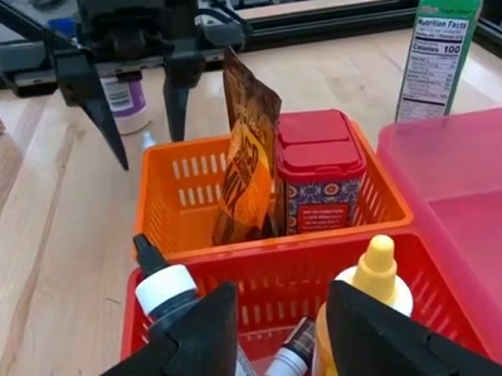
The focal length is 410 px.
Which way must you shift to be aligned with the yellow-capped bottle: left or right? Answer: right
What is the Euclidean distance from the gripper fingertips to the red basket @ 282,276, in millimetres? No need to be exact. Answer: 105mm
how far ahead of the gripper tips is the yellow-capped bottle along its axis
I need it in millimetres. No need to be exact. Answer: 13mm
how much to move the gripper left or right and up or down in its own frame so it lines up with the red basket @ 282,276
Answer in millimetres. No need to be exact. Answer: right by 10mm and down by 43mm
